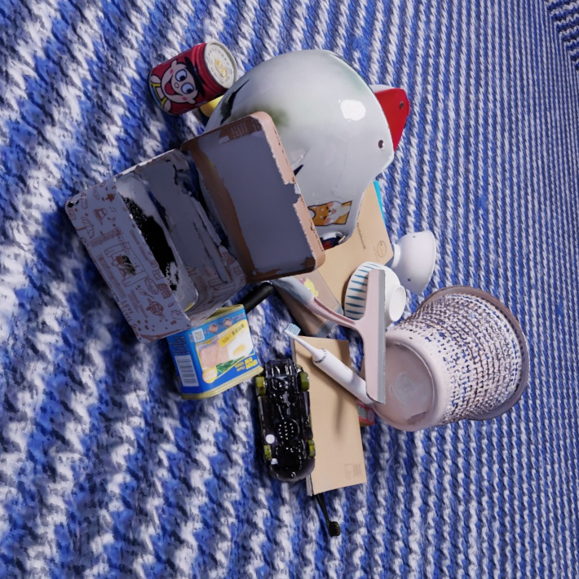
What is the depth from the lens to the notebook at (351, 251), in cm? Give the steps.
Edge pixels: (378, 193), (323, 278)
Physical size across the line of sight ≈ 16.3 cm
Size in pixels = √((378 - 323)² + (278 - 193)²) = 101 px
Focal length ≈ 750 px
Distance = focal length × physical size / size in pixels = 750 × 16.3 / 101 = 121.0 cm
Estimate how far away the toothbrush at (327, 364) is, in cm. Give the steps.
Edge pixels: (283, 329), (373, 400)
Physical size across the line of sight ≈ 15.8 cm
Size in pixels = √((373 - 283)² + (400 - 329)²) = 115 px
Distance = focal length × physical size / size in pixels = 750 × 15.8 / 115 = 103.0 cm
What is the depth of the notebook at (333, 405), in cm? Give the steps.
Edge pixels: (317, 336), (333, 490)
Physical size across the line of sight ≈ 21.7 cm
Size in pixels = √((333 - 317)² + (490 - 336)²) = 155 px
Distance = focal length × physical size / size in pixels = 750 × 21.7 / 155 = 105.0 cm
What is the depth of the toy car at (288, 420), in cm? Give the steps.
Edge pixels: (278, 358), (291, 482)
Physical size across the line of sight ≈ 16.0 cm
Size in pixels = √((291 - 278)² + (482 - 358)²) = 125 px
Distance = focal length × physical size / size in pixels = 750 × 16.0 / 125 = 96.0 cm
